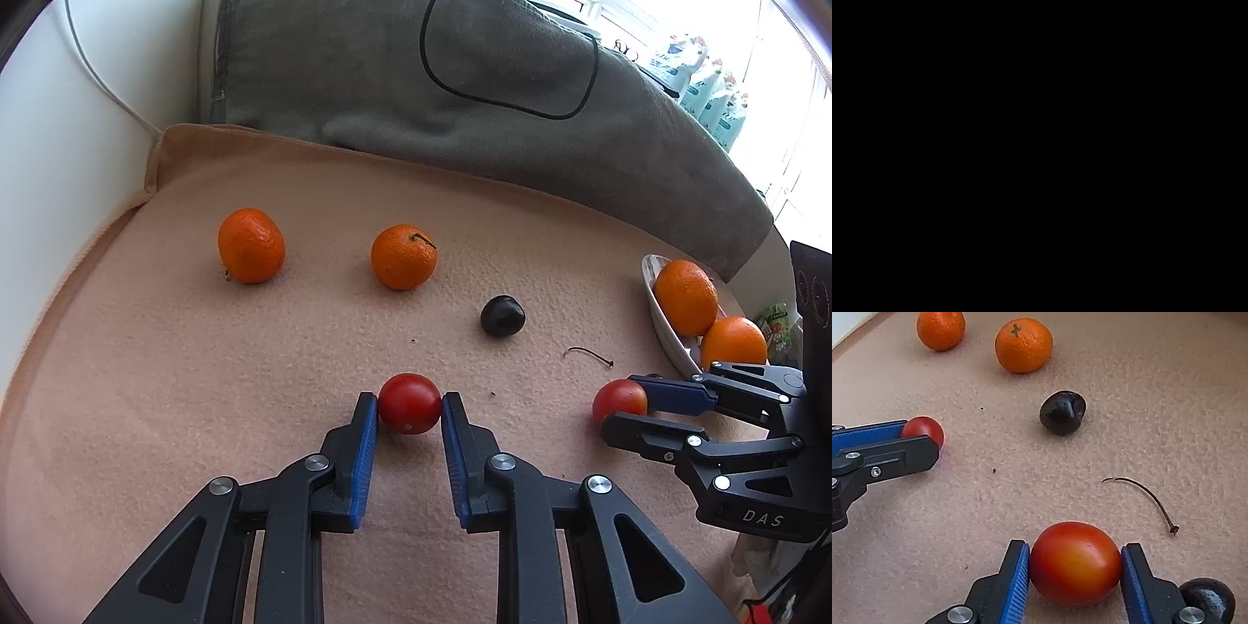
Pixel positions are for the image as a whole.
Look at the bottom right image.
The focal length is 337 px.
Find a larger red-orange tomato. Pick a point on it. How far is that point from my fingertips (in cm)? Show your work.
Where the fingertips would meet: at (1073, 559), depth ~ 12.9 cm
Larger red-orange tomato: at (1074, 563), depth ~ 11.0 cm
Forward = object depth - fingertip depth = 11.0 - 12.9 = -1.9 cm
Right of the fingertips ~ 0.0 cm
Down from the fingertips ~ -0.4 cm
Total distance = sqrt(forward**2 + right**2 + down**2) = sqrt((-1.9)**2 + 0.0**2 + (-0.4)**2) = 1.9 cm
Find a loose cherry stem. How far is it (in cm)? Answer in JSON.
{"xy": [1152, 494], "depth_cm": 14.9}
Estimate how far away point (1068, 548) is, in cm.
11.2
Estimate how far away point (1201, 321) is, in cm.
21.5
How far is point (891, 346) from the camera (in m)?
0.27
